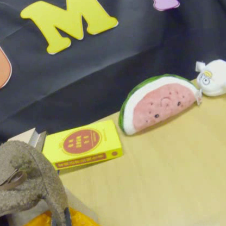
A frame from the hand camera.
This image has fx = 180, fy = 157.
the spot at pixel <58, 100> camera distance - 81.6 centimetres
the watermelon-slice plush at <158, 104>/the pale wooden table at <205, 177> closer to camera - The pale wooden table
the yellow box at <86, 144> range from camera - 55.2 centimetres
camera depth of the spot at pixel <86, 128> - 63.7 centimetres
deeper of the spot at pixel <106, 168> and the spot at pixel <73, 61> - The spot at pixel <73, 61>
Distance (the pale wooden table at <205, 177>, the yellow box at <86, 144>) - 38.1 centimetres
